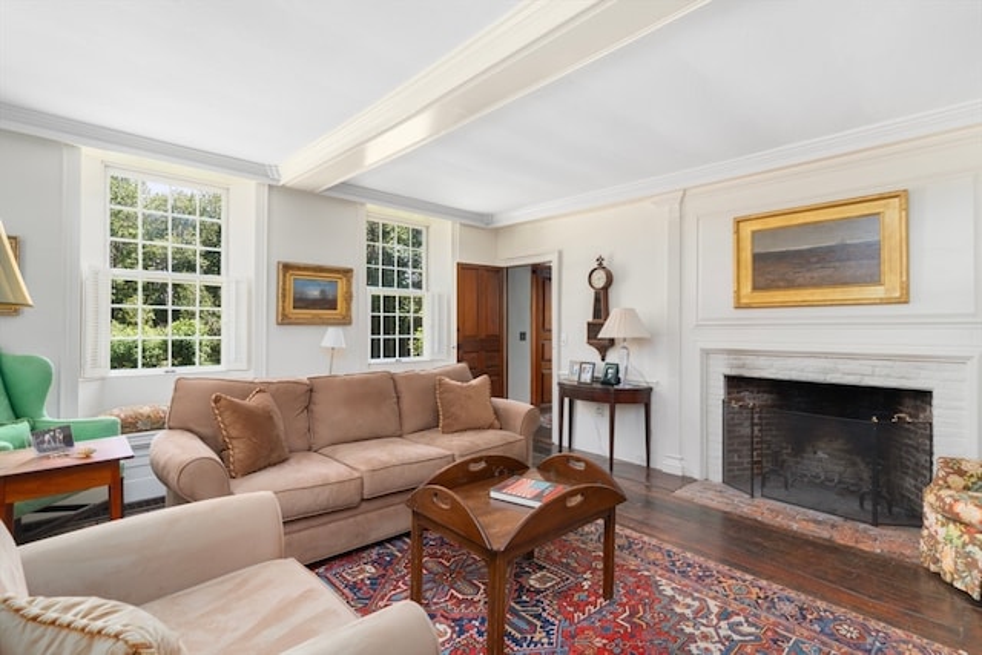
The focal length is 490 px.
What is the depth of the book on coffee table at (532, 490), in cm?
219.5
